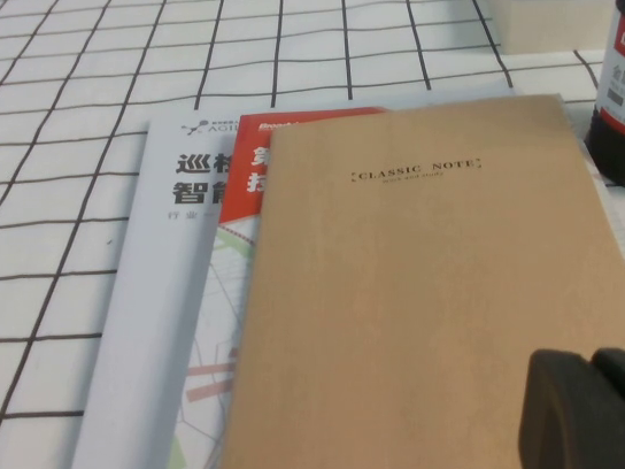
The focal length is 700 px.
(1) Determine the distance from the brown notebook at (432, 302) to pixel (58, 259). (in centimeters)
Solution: About 19.3 centimeters
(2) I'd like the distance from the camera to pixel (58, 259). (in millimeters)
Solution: About 352 millimeters
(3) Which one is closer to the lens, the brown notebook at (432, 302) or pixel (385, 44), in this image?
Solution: The brown notebook at (432, 302)
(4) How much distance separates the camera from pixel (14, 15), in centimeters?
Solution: About 60.1 centimeters
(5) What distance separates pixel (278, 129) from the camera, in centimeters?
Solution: About 37.9 centimeters
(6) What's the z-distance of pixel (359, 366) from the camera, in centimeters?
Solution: About 25.2 centimeters
